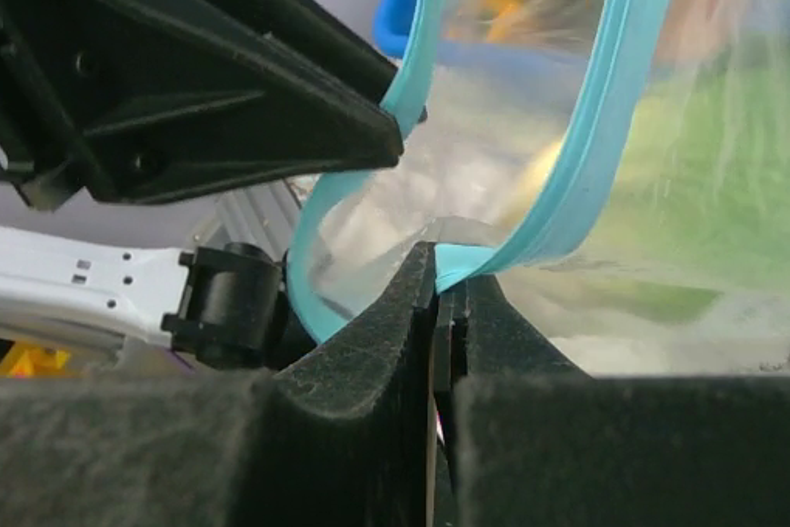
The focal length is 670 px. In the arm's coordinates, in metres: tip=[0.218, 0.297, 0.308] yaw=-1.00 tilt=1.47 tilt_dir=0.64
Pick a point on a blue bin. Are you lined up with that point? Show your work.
Blue bin: at (394, 16)
Going straight down, the gripper lands at: (781, 451)
Gap right in the picture ≈ -0.181 m
Gap up in the picture ≈ 0.318 m
Picture right, in the arm's axes = (cos(yaw), sin(yaw)) = (cos(-1.00), sin(-1.00)) = (0.540, -0.841)
Picture up, in the arm's axes = (-sin(yaw), cos(yaw)) = (0.841, 0.540)
Move = gap right * picture right + gap up * picture up = -0.181 * (0.540, -0.841) + 0.318 * (0.841, 0.540) = (0.170, 0.324) m
New position = tip + move = (0.218, 0.297) + (0.170, 0.324) = (0.388, 0.621) m
Length of the move = sqrt(0.170^2 + 0.324^2) = 0.366 m
Lined up (within 0.02 m)? 0.366 >= 0.02, so no
